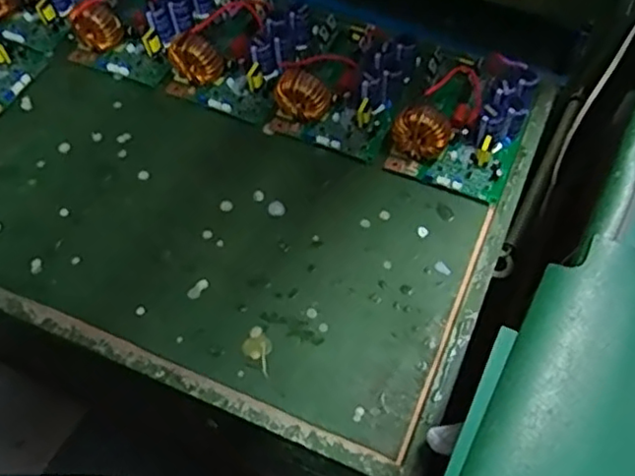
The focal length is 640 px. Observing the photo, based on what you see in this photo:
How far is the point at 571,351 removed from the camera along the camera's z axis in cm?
38.0

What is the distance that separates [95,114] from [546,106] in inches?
22.06

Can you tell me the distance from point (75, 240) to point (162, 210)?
99mm

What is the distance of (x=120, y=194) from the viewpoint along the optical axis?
746 millimetres

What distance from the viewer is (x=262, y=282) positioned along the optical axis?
686 millimetres

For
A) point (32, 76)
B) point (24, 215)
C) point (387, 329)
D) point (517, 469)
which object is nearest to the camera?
point (517, 469)

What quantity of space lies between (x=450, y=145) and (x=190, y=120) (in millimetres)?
321

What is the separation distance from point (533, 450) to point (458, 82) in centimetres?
55.5

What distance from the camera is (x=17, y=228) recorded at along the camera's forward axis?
2.376ft

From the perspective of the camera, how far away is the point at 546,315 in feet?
1.288

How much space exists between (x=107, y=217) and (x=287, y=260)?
0.699 ft

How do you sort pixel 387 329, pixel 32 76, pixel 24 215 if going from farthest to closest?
pixel 32 76 > pixel 24 215 > pixel 387 329

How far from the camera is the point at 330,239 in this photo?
0.707 meters

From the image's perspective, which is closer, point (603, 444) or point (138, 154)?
point (603, 444)

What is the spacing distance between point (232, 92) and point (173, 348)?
1.107 feet

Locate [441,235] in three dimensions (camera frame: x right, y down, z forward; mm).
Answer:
(138, -3, 703)

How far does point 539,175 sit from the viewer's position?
0.735 metres

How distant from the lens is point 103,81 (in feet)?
2.735

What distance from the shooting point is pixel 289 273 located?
27.20 inches

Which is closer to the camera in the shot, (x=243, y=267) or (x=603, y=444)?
(x=603, y=444)

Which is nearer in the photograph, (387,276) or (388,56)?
(387,276)

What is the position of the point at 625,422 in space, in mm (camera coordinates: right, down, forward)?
(175, 105, 358)

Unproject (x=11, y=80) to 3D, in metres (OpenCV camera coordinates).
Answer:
(-0.395, -0.204, 0.835)
